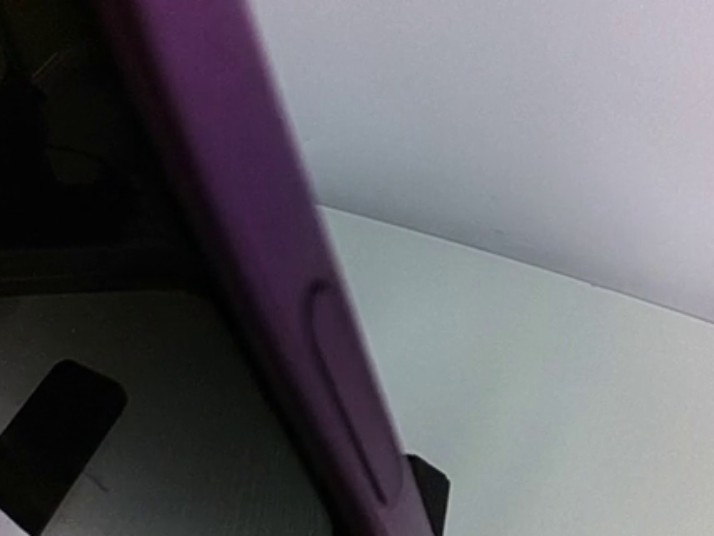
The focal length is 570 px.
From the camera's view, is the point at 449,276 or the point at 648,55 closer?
the point at 648,55

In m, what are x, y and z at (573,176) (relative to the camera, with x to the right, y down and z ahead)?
(0.194, -0.085, 0.489)

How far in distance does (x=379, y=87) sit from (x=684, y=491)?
449mm

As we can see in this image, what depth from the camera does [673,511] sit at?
288mm

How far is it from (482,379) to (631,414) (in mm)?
110

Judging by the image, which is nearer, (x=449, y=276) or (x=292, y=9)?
(x=449, y=276)

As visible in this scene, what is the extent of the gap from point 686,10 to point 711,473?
0.34 m

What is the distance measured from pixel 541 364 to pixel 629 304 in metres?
0.12

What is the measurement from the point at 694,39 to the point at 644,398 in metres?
0.28

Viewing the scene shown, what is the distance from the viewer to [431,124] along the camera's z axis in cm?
54.5

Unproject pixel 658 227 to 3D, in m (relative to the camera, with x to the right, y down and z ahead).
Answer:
(0.267, -0.039, 0.463)

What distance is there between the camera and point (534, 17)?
440mm

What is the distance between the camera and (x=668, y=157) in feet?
1.41

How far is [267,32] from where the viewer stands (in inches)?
23.55

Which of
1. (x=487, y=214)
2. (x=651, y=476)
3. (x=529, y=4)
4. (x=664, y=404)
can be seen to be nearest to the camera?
(x=651, y=476)

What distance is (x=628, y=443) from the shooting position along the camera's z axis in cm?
33.7

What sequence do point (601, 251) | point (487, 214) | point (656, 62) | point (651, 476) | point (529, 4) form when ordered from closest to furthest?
point (651, 476), point (656, 62), point (529, 4), point (601, 251), point (487, 214)

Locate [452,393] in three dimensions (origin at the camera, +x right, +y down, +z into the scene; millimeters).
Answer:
(66, 87, 388)

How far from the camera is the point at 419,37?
1.664 ft

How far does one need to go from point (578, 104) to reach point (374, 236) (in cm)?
23.9

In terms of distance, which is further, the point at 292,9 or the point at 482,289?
the point at 292,9

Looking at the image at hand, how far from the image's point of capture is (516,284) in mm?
499

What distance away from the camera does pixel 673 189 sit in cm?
43.9
